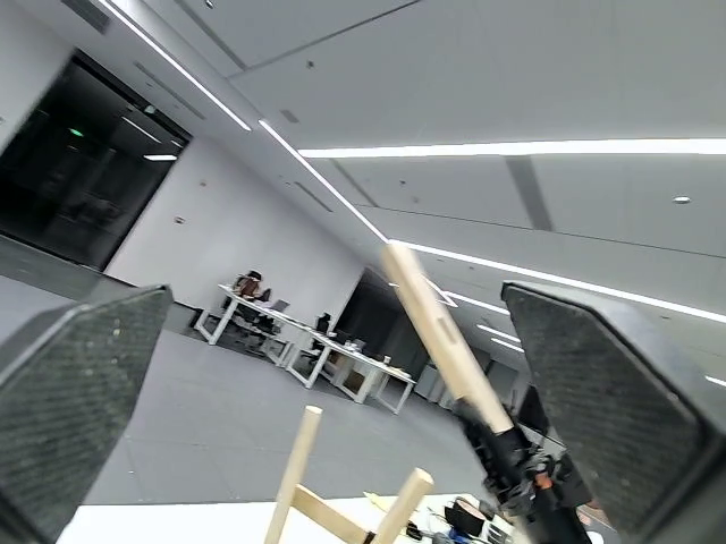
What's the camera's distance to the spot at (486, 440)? Depth: 26.8cm.
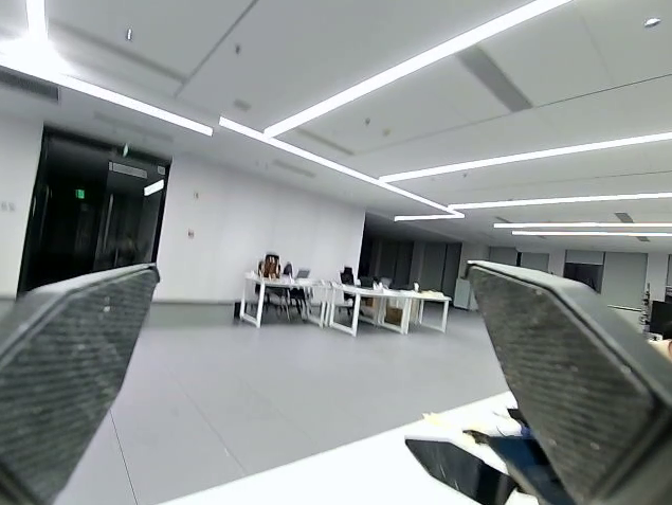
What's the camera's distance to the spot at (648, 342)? Depth: 6.2cm.
